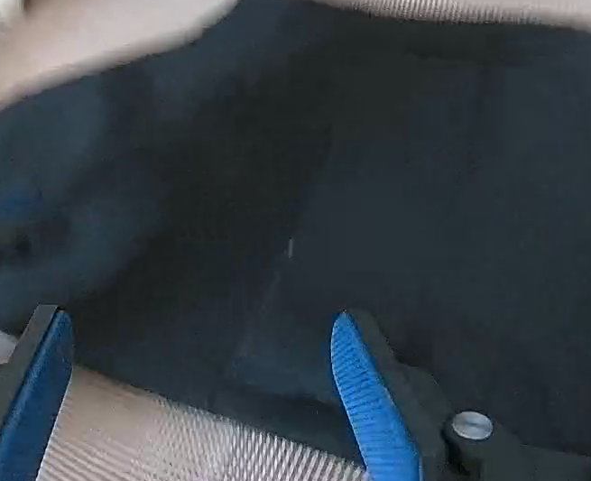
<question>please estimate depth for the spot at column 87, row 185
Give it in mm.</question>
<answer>317 millimeters</answer>
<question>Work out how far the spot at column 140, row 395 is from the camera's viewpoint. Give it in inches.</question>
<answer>9.0 inches</answer>
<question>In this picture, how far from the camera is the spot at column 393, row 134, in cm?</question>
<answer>22.3 centimeters</answer>
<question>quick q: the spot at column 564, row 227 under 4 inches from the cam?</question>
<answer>Nope</answer>
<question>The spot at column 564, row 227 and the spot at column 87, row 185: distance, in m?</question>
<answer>0.260 meters</answer>
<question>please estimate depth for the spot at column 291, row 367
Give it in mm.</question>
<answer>194 millimeters</answer>
